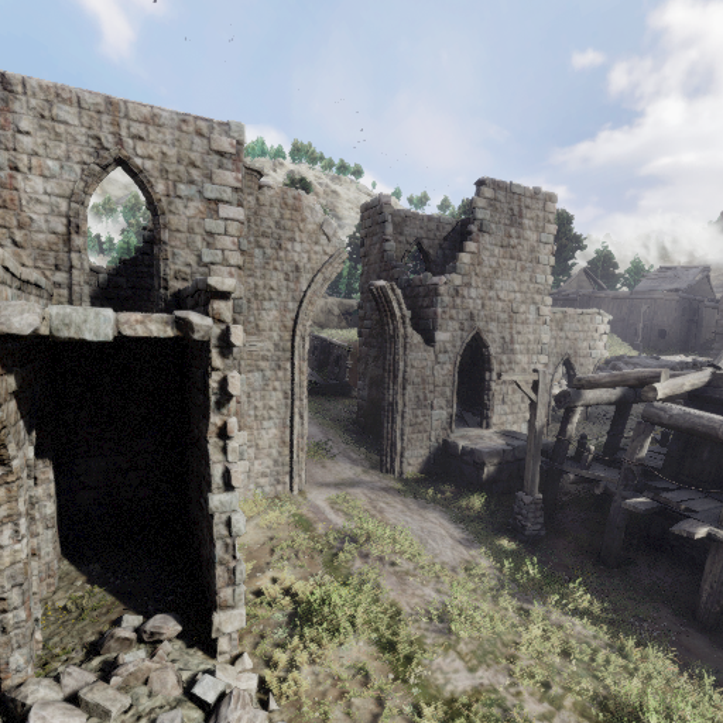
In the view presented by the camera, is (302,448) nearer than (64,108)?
No

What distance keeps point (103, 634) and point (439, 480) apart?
432 inches

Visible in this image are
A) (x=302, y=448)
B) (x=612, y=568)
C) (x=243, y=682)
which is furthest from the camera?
(x=302, y=448)

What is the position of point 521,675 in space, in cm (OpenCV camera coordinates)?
(284, 558, 775)

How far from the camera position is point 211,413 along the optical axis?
804 cm

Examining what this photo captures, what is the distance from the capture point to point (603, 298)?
51781 millimetres

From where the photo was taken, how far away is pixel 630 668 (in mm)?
8066

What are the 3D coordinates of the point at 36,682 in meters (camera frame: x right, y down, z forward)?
(-4.76, 4.71, 6.42)

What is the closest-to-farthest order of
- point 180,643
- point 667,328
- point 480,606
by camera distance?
point 180,643 → point 480,606 → point 667,328

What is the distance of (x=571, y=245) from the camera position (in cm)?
6680

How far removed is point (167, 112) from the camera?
11.6 meters

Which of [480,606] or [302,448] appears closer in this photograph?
[480,606]

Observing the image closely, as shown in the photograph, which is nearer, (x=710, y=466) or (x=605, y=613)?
(x=605, y=613)

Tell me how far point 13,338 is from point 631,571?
14007mm

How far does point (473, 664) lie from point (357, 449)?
1097 centimetres

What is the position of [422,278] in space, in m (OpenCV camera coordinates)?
(2.33, -3.08, 17.25)

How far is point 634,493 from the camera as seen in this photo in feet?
36.4

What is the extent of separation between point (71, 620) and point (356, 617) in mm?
5523

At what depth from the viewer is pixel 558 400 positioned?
13120 millimetres

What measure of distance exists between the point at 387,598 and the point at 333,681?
2.33 meters

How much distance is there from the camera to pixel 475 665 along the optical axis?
787cm

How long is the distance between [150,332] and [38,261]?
562 centimetres

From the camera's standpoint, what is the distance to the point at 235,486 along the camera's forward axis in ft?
26.1
